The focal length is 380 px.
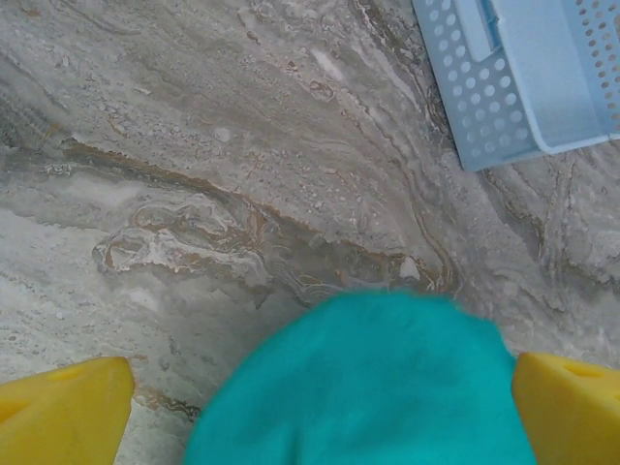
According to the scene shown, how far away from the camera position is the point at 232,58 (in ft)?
0.87

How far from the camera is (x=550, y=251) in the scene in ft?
1.37

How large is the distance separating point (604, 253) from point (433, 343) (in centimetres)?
43.2

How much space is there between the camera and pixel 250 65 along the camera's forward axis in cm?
27.2

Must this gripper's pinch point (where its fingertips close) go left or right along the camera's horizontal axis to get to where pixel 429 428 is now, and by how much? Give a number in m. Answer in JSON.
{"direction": "right", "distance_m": 0.045}

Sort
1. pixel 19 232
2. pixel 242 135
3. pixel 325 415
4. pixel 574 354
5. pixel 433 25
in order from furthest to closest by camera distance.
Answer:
1. pixel 574 354
2. pixel 433 25
3. pixel 242 135
4. pixel 19 232
5. pixel 325 415

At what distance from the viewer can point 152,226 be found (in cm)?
22.1

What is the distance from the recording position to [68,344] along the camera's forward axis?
0.630ft

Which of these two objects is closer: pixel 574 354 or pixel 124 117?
pixel 124 117

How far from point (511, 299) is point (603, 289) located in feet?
0.60

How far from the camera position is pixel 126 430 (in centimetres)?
19.8

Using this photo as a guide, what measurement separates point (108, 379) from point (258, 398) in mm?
93

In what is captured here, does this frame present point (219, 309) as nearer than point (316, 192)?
Yes

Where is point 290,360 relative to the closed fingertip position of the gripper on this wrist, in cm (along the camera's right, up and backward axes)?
(-1.3, -2.4, -8.4)

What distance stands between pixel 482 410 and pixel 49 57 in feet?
0.94

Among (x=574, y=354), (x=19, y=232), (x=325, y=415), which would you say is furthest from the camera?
(x=574, y=354)

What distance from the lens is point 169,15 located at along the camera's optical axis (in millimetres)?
248

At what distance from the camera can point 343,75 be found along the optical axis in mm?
313

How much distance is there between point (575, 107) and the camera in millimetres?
504

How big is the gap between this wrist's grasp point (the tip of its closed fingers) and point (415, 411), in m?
0.08

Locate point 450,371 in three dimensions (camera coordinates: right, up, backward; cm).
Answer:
(6.1, -6.2, -17.0)

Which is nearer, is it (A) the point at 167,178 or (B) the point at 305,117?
(A) the point at 167,178

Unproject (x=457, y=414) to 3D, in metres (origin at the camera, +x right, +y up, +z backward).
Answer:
(0.060, -0.076, -0.158)

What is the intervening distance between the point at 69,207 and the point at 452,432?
8.51 inches

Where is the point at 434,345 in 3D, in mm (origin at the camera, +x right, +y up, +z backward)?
(57, -53, -179)

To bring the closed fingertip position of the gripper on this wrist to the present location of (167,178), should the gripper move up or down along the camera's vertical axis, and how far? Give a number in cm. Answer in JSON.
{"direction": "up", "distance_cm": 6.8}

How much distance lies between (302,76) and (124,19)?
0.12m
